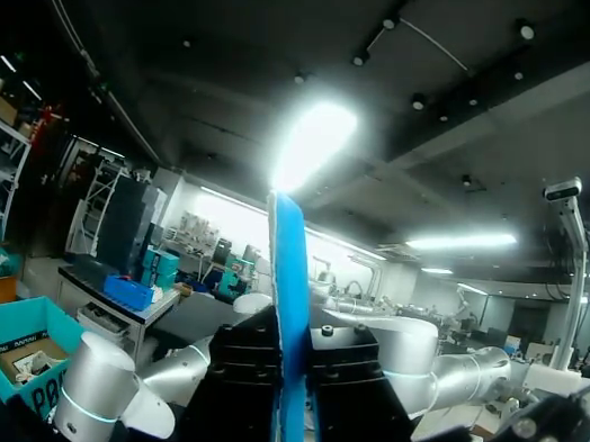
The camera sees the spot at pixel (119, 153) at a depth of 348cm.
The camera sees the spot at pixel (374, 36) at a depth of 117cm.
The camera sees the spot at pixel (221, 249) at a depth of 431cm.
